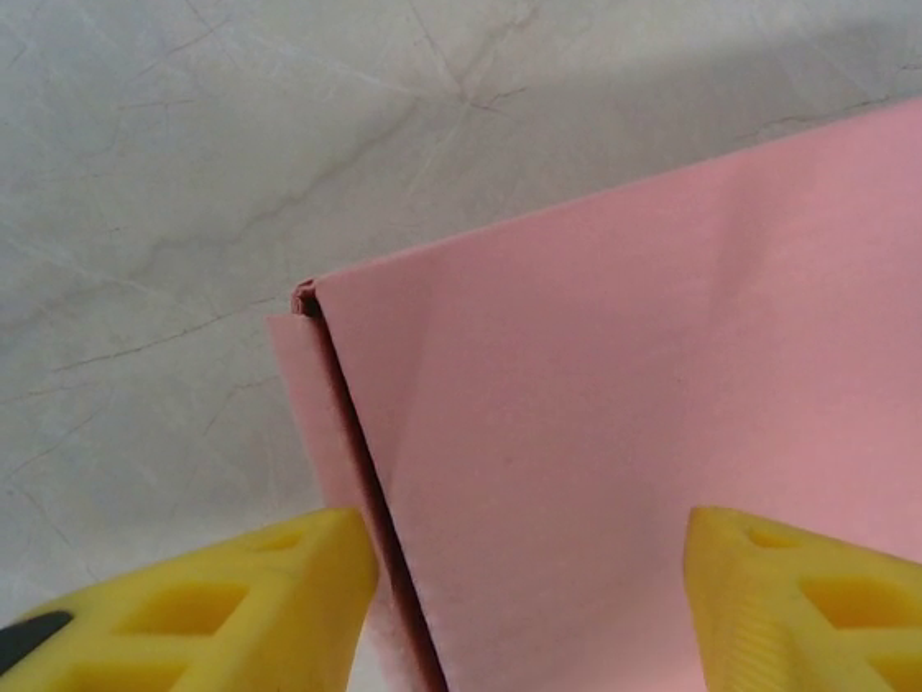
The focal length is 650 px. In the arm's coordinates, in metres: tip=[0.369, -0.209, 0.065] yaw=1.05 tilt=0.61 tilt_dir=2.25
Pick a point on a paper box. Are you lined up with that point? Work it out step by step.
Paper box: pixel (794, 329)
Spot straight below the gripper: (509, 530)
Gap right in the image ≈ 0.052 m
Gap up in the image ≈ 0.032 m
Image right, in the arm's axes = (cos(yaw), sin(yaw)) = (cos(1.05), sin(1.05)) = (0.498, 0.867)
Image up, in the arm's axes = (-sin(yaw), cos(yaw)) = (-0.867, 0.498)
Move = gap right × image right + gap up × image up = 0.052 × (0.498, 0.867) + 0.032 × (-0.867, 0.498) = (-0.002, 0.061) m
New position = tip + move = (0.369, -0.209) + (-0.002, 0.061) = (0.367, -0.148) m
Distance to move = √((-0.002)² + 0.061²) = 0.061 m
Lined up (within 0.02 m)? 0.061 ≥ 0.02, so no
